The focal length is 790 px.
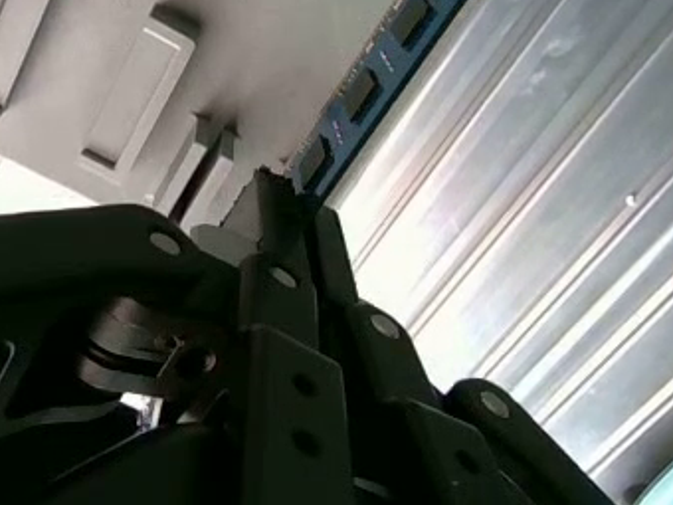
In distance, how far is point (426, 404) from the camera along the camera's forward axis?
4.24 inches

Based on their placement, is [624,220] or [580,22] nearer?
[580,22]

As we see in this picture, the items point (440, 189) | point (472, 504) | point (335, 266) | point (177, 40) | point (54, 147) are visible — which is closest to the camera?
point (472, 504)

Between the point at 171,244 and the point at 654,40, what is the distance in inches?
8.88

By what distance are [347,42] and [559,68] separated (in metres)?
0.075

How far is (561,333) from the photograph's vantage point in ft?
1.126

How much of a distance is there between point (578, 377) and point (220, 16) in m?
0.217

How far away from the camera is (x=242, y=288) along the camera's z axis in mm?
119

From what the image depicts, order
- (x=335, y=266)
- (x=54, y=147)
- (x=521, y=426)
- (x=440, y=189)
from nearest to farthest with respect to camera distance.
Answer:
(x=521, y=426) < (x=335, y=266) < (x=54, y=147) < (x=440, y=189)

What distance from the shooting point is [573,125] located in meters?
0.298

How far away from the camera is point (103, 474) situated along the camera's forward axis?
76mm

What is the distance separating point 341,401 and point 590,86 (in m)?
0.225

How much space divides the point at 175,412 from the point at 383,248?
0.207m

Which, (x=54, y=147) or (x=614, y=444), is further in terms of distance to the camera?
(x=614, y=444)

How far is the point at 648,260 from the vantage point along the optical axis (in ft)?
1.081

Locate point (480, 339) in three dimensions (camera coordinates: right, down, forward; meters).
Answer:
(0.060, 0.037, 0.341)

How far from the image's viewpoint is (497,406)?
0.419ft

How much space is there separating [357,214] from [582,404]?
0.143m

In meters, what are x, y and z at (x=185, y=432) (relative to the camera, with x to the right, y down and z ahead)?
(-0.017, 0.021, 0.088)

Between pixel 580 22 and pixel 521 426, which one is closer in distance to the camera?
pixel 521 426

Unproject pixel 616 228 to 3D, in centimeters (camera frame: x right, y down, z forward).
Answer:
(10.7, -0.9, 32.1)

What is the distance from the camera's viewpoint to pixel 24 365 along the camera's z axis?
9.6 centimetres

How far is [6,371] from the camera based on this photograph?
93 mm
